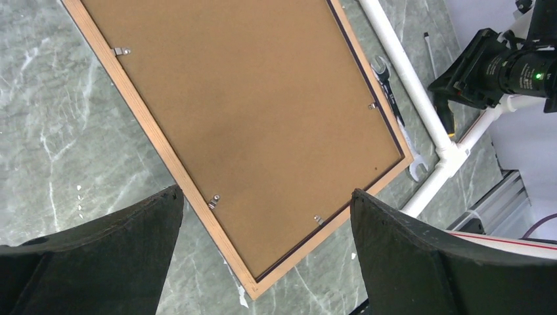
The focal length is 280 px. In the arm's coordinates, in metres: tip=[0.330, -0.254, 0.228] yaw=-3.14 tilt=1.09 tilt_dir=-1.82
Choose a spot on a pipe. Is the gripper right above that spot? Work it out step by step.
Pipe: at (387, 29)
Going straight down, the gripper lands at: (199, 195)
Gap right in the picture: about 0.281 m
Gap up in the picture: about 0.273 m
Picture right, in the arm's axes = (cos(yaw), sin(yaw)) = (cos(-3.14), sin(-3.14)) = (-1.000, -0.002)
Picture up, in the arm's axes = (-sin(yaw), cos(yaw)) = (0.002, -1.000)
Move = gap right * picture right + gap up * picture up = 0.281 * (-1.000, -0.002) + 0.273 * (0.002, -1.000) = (-0.280, -0.274) m
New position = tip + move = (0.330, -0.254) + (-0.280, -0.274) = (0.050, -0.528) m
Length of the move = sqrt((-0.280)^2 + (-0.274)^2) = 0.392 m
Lined up (within 0.02 m)? 0.392 >= 0.02, so no
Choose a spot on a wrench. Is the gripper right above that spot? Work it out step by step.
Wrench: at (381, 73)
Going straight down, the gripper lands at: (199, 195)
Gap right in the picture: about 0.285 m
Gap up in the picture: about 0.206 m
Picture right, in the arm's axes = (cos(yaw), sin(yaw)) = (cos(-3.14), sin(-3.14)) = (-1.000, -0.002)
Picture up, in the arm's axes = (-sin(yaw), cos(yaw)) = (0.002, -1.000)
Move = gap right * picture right + gap up * picture up = 0.285 * (-1.000, -0.002) + 0.206 * (0.002, -1.000) = (-0.285, -0.207) m
New position = tip + move = (0.330, -0.254) + (-0.285, -0.207) = (0.045, -0.461) m
Length of the move = sqrt((-0.285)^2 + (-0.207)^2) = 0.352 m
Lined up (within 0.02 m)? 0.352 >= 0.02, so no
